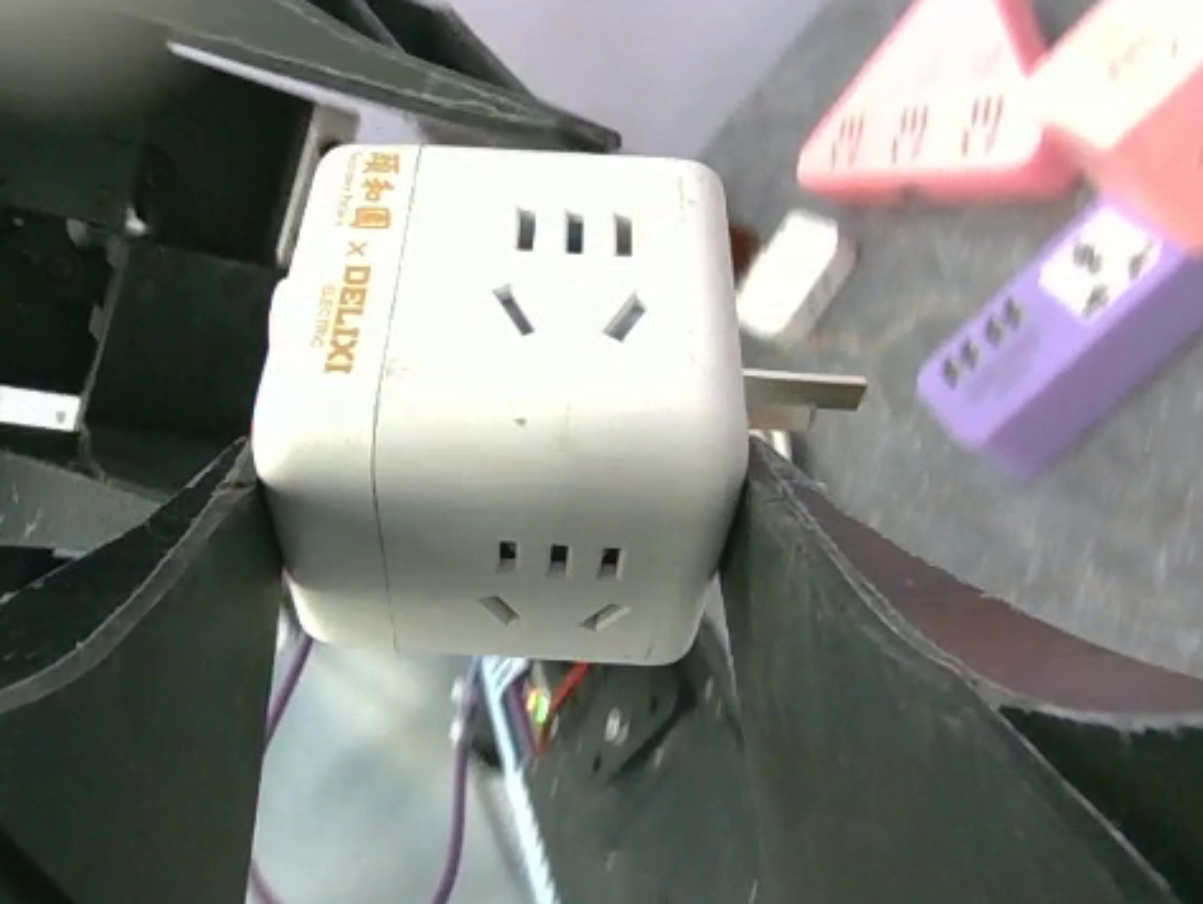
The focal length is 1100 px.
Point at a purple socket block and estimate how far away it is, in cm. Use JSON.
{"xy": [1087, 323], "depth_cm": 38.1}
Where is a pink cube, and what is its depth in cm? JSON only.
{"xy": [1191, 113], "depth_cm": 32.8}
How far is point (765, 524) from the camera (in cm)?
11.6
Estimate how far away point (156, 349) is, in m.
0.22
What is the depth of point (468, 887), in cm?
53.5
